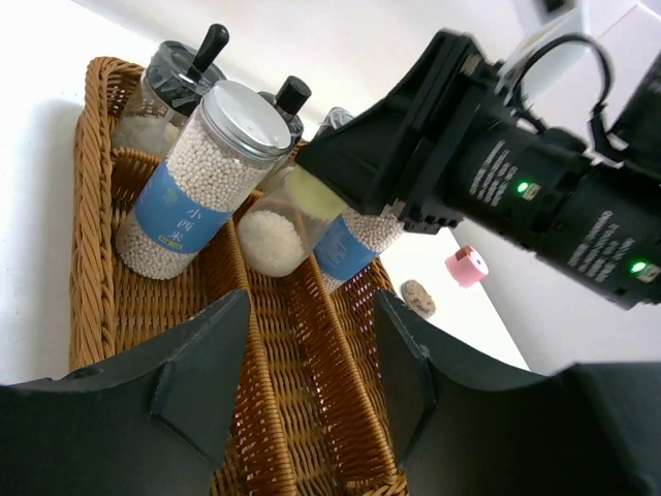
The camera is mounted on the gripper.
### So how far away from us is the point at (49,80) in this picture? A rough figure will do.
0.37 meters

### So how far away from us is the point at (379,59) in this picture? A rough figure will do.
0.68 meters

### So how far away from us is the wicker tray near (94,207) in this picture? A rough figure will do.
0.25 meters

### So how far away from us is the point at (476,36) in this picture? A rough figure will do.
0.69 meters

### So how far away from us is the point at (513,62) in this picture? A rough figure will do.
0.20 meters

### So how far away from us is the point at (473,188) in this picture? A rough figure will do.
0.21 meters

